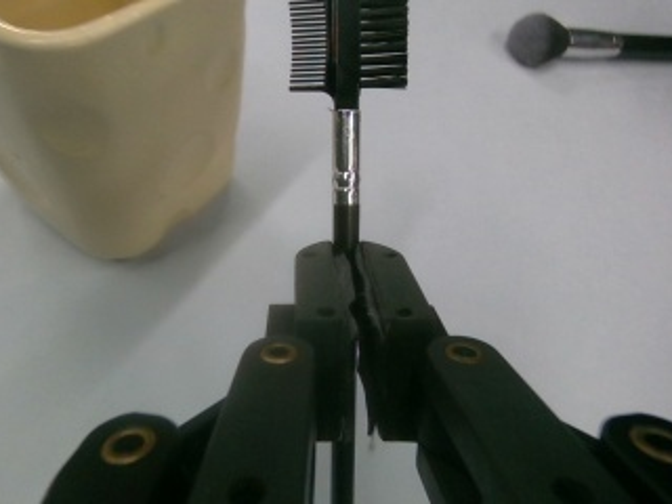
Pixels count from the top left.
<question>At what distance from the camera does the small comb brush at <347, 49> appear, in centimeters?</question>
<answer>9.3 centimeters.</answer>
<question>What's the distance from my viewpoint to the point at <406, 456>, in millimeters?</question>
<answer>178 millimeters.</answer>
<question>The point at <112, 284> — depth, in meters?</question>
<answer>0.183 meters.</answer>
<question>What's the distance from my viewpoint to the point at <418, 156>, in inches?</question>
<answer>10.3 inches.</answer>
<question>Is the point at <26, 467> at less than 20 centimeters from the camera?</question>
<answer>Yes.</answer>
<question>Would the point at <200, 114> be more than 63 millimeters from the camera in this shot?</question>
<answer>Yes.</answer>
